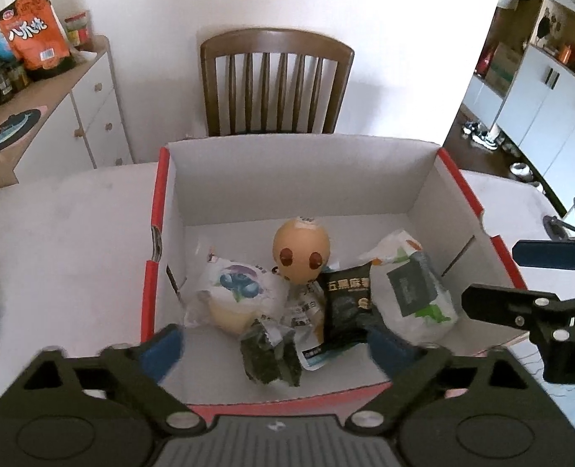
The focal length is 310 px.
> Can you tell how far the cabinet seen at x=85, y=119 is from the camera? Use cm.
62.3 cm
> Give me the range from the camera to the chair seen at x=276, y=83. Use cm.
93.2 cm
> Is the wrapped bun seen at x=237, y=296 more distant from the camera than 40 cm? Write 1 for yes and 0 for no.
0
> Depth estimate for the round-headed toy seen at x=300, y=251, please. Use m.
0.229 m
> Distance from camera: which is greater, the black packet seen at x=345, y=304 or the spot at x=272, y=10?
the spot at x=272, y=10
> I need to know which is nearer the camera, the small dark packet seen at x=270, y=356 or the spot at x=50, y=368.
the spot at x=50, y=368
